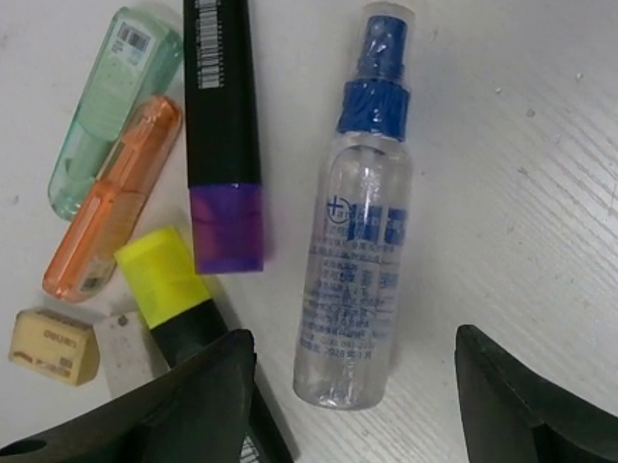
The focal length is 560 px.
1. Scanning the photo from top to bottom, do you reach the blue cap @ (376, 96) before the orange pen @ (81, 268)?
yes
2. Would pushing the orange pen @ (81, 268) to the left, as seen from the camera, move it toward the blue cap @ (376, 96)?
no
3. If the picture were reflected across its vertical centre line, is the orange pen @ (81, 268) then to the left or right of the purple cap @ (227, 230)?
right
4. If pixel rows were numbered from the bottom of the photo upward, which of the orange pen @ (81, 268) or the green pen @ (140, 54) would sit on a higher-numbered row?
the green pen
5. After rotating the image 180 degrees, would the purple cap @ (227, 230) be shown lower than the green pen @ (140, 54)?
no
